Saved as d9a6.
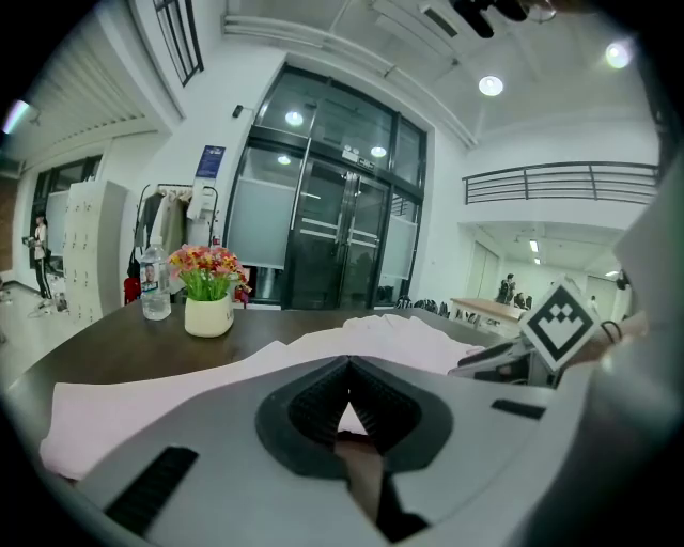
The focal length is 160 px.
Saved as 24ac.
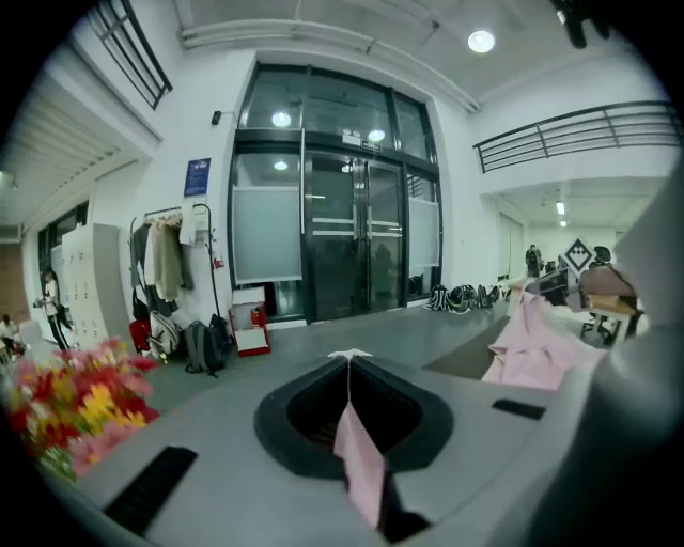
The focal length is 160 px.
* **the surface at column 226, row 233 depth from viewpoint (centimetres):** 166
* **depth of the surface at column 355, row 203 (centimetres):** 218
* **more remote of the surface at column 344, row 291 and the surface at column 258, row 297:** surface at column 344, row 291
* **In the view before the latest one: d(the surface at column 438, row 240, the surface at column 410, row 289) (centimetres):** 124
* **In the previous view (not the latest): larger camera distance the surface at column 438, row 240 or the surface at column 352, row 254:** surface at column 438, row 240
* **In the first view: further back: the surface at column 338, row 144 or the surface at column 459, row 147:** surface at column 459, row 147
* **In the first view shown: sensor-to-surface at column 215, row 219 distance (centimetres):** 143
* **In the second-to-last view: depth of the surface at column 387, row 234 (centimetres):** 293
